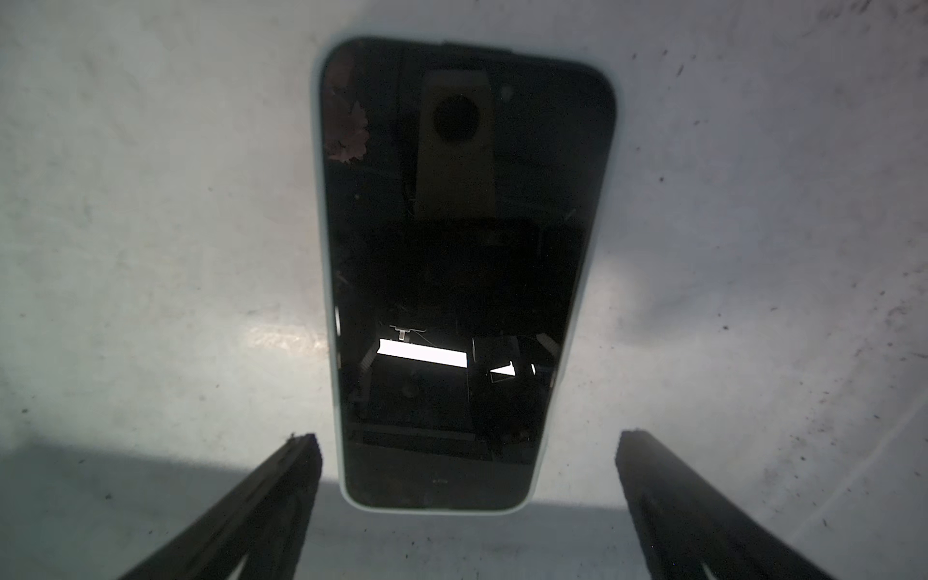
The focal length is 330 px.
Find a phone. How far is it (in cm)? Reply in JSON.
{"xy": [423, 226], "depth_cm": 9.0}
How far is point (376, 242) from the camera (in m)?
0.092
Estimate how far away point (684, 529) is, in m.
0.074
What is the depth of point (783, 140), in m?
0.091
